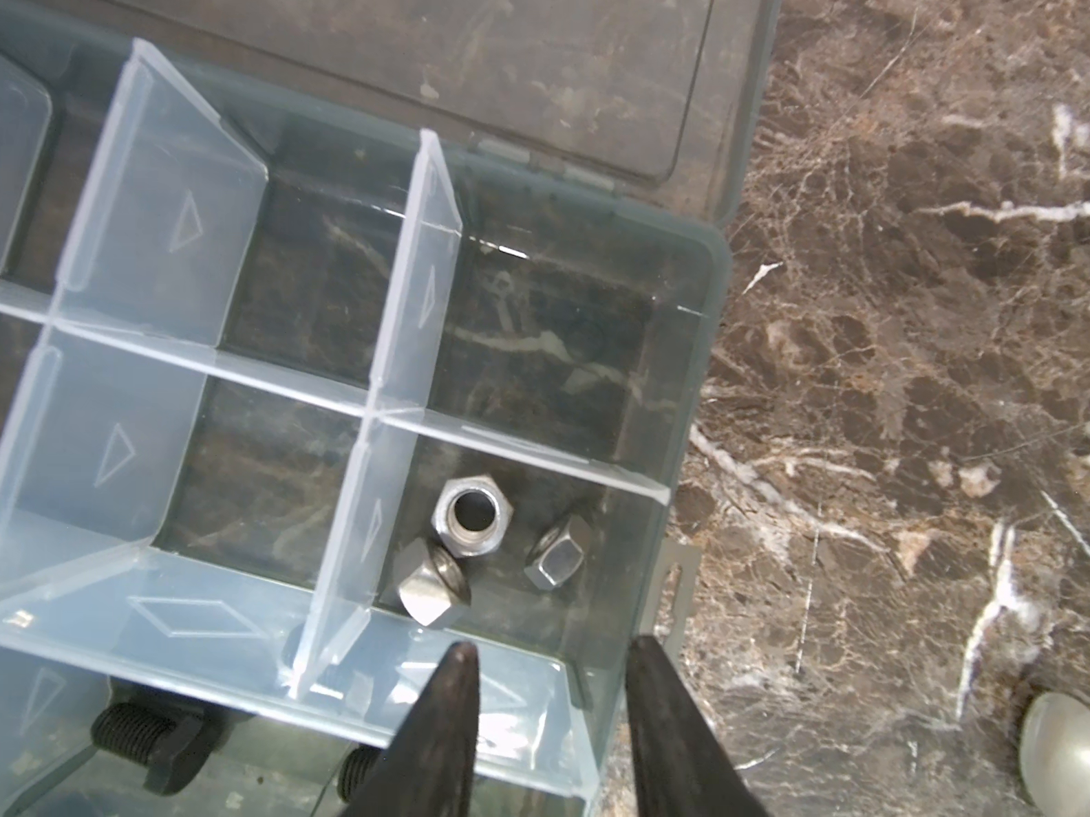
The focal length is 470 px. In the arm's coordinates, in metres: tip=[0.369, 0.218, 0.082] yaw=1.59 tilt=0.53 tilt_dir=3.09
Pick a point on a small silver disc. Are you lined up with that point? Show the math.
Small silver disc: pixel (1064, 749)
Going straight down, the gripper lands at: (543, 588)
Error right in the picture ≈ 0.181 m
Error up in the picture ≈ -0.059 m
Picture right, in the arm's axes = (cos(yaw), sin(yaw)) = (cos(1.59), sin(1.59)) = (-0.019, 1.000)
Picture up, in the arm's axes = (-sin(yaw), cos(yaw)) = (-1.000, -0.019)
Move = error right * picture right + error up * picture up = 0.181 * (-0.019, 1.000) + (-0.059) * (-1.000, -0.019) = (0.056, 0.182) m
New position = tip + move = (0.369, 0.218) + (0.056, 0.182) = (0.425, 0.400) m
Length of the move = sqrt(0.056^2 + 0.182^2) = 0.190 m
Lined up (within 0.02 m)? 0.190 >= 0.02, so no
